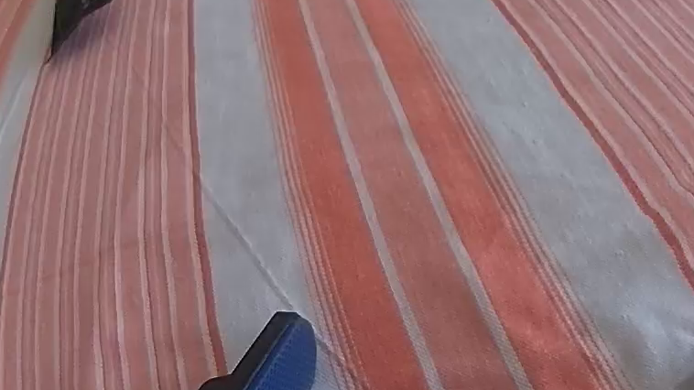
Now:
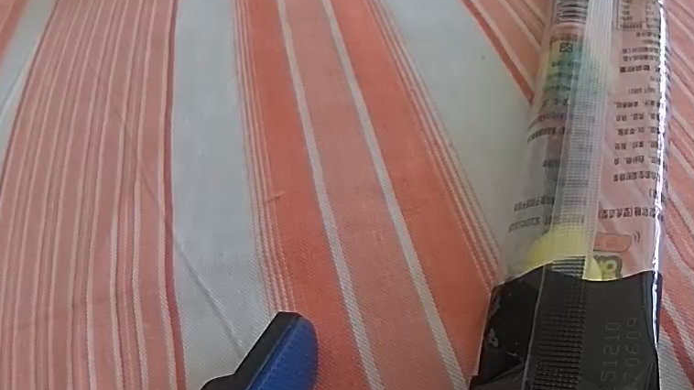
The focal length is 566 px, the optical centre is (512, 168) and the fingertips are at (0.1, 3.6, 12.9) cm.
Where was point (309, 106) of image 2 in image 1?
[329, 65]
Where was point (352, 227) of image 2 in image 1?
[374, 165]
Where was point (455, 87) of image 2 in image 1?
[464, 45]
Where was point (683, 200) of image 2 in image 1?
[678, 134]
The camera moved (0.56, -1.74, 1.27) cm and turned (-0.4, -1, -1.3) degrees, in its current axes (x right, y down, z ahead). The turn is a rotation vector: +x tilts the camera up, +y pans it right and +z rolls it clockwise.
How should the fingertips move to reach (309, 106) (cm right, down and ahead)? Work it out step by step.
In image 1: (329, 65)
Lens distortion: small
Corrected for the turn = (329, 65) rotated by (0.4, 1, 1.3) degrees = (342, 57)
Parallax in y = 57 - 106 = -49 px
Pixels from centre = 57 - 168 = -111 px
Depth = (focal length · move down - pixels from centre · move ahead) / parallax = (566 · (-1.74) - (-111) · 1.27) / (-49) = (-984.84 - (-140.97)) / (-49) = -843.87 / (-49) = 17.2 cm
Right of the camera ≈ -6.5 cm
Down from the camera ≈ -2.0 cm
From the fingertips = (right, down, depth) - fingertips = (-6.5, -2.0, 17.2) - (0.1, 3.6, 12.9) = (-6.6, -5.6, 4.3) cm
Between the fingers? no
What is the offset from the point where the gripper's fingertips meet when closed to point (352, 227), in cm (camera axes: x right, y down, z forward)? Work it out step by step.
In image 1: (374, 165)
Lens distortion: small
Corrected for the turn = (374, 165) rotated by (0.4, 1, 1.3) degrees = (385, 158)
Parallax in y = 158 - 227 = -69 px
Pixels from centre = 158 - 168 = -10 px
Depth = (focal length · move down - pixels from centre · move ahead) / parallax = (566 · (-1.74) - (-10) · 1.27) / (-69) = (-984.84 - (-12.7)) / (-69) = -972.14 / (-69) = 14.1 cm
Right of the camera = (x - centre x) · depth / focal length = (352 - 512) · 14.1 / 566 = -4.0 cm
Down from the camera = (y - centre y) · depth / focal length = (227 - 168) · 14.1 / 566 = 1.5 cm
From the fingertips = (right, down, depth) - fingertips = (-4.0, 1.5, 14.1) - (0.1, 3.6, 12.9) = (-4.1, -2.1, 1.2) cm
Between the fingers? no
